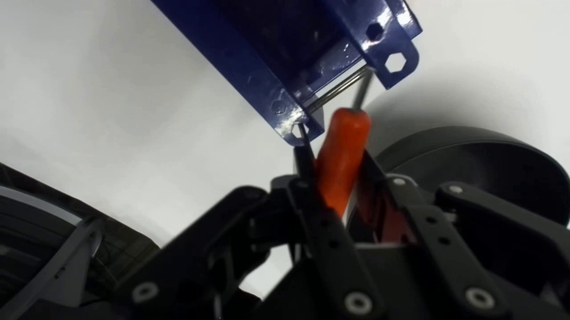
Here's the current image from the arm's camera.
Q: What's farther from the viewpoint: the spot at pixel x=155, y=102 or the screwdriver at x=342, y=151? Tell me briefly.
A: The spot at pixel x=155, y=102 is more distant.
Q: What's farther from the viewpoint: the spot at pixel x=14, y=37 or the spot at pixel x=345, y=270? Tell me briefly.
A: The spot at pixel x=14, y=37 is more distant.
Q: What's farther from the viewpoint: the spot at pixel x=195, y=169 or the spot at pixel x=254, y=20? Tell me briefly.
A: The spot at pixel x=195, y=169 is more distant.
Q: What's farther from the viewpoint: the spot at pixel x=213, y=181 or the spot at pixel x=450, y=162? Tell me briefly.
A: The spot at pixel x=213, y=181 is more distant.
Q: I'd like to know the distance between the spot at pixel x=14, y=37 and the screwdriver at x=342, y=151. No need to be exact. Tell me briefly.
A: 0.36 m
Q: Please compute the straight-line distance between the spot at pixel x=345, y=270 and the spot at pixel x=450, y=162. No need to be exact. Tell me briefly.
A: It comes to 0.27 m.
Q: Could you work out the distance between the spot at pixel x=213, y=181 and the spot at pixel x=254, y=20? No need to be exact. Tell me briefly.
A: 0.18 m
